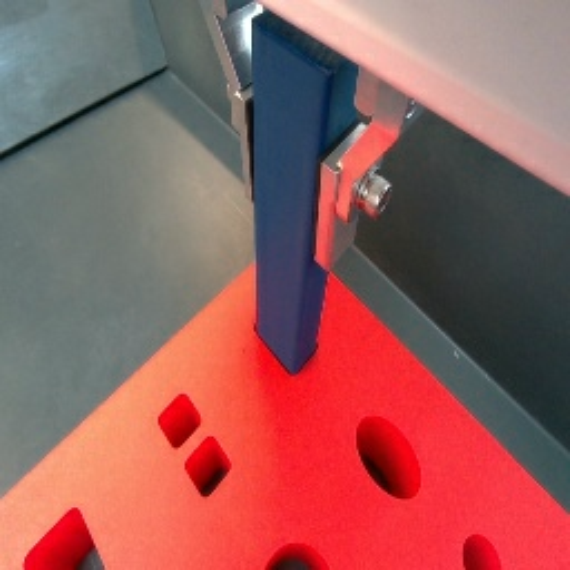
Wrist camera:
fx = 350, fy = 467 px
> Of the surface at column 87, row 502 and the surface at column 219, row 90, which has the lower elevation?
The surface at column 219, row 90 is lower.
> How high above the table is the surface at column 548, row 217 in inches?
Its height is 3.5 inches.
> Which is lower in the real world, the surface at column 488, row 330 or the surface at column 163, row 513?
The surface at column 488, row 330 is lower.
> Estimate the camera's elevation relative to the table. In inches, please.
It's 9.2 inches up.
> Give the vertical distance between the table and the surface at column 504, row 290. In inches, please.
It's 1.8 inches up.
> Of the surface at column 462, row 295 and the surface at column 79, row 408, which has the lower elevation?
The surface at column 79, row 408 is lower.
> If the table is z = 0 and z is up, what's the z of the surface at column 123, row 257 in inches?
Its height is 0.0 inches.
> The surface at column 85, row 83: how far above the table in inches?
Its height is 0.7 inches.
